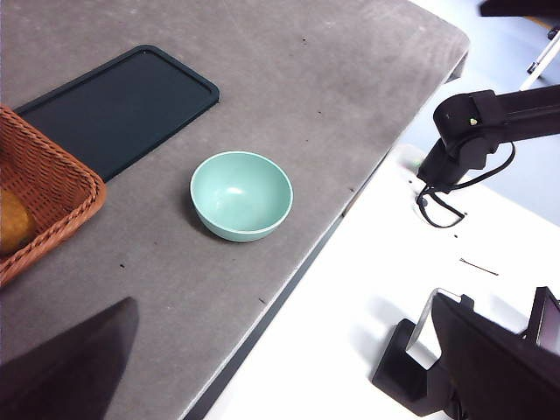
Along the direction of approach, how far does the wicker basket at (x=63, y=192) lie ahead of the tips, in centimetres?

31.6 cm

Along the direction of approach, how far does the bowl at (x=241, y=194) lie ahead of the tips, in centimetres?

39.1 cm

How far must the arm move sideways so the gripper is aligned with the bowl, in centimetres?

left: 6.0 cm

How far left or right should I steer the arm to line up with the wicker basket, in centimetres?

left: 24.8 cm

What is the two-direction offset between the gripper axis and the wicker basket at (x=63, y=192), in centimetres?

left: 24.8 cm, down: 6.5 cm

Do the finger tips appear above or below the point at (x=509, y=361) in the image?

above

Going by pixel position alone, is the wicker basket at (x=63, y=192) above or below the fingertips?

above

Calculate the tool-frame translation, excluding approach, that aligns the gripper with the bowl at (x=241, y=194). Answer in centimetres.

left: 6.0 cm, down: 9.2 cm

